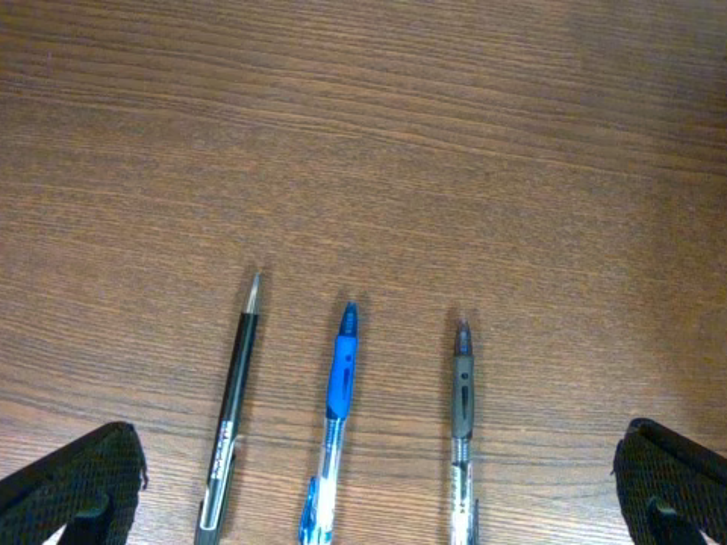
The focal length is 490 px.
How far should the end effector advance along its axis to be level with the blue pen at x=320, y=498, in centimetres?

9.8 centimetres ahead.

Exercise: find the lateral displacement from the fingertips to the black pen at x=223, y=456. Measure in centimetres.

About 8.0 centimetres to the left, I think.

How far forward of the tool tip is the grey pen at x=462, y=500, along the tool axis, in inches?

Close to 3.9 inches.

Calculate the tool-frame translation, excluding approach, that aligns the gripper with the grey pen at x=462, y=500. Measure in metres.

The sideways and vertical offset from the gripper's axis to the grey pen at x=462, y=500 is 0.038 metres to the right and 0.137 metres down.

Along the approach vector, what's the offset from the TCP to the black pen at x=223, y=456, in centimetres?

Still 10.6 centimetres.

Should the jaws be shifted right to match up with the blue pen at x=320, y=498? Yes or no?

no

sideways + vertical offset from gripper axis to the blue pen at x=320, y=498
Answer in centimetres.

It's 3.3 centimetres to the left and 13.4 centimetres down.

